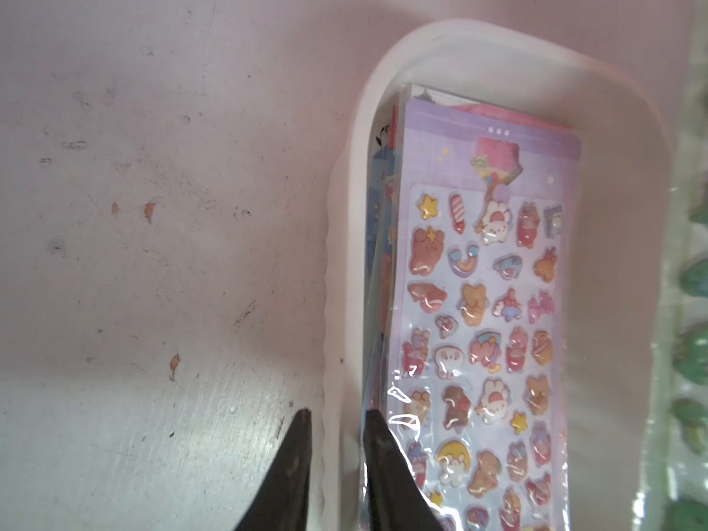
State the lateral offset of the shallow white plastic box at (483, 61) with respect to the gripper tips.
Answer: 57 millimetres to the right
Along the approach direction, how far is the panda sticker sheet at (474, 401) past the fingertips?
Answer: 29 millimetres
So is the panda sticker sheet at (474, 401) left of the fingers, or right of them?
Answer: Right
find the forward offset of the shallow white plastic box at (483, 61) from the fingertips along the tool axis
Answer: 72 millimetres
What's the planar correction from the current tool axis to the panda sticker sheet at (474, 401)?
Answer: 62 millimetres to the right, 23 millimetres down
